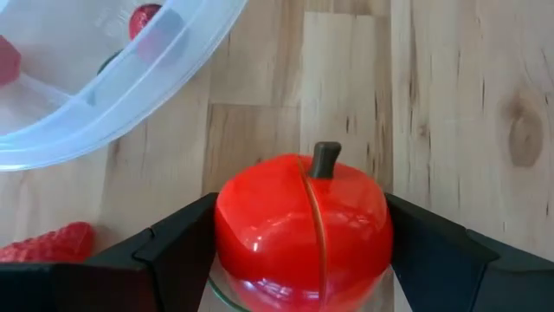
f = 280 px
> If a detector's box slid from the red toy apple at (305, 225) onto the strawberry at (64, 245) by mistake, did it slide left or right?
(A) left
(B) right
A
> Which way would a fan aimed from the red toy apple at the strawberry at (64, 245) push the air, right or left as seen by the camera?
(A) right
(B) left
B
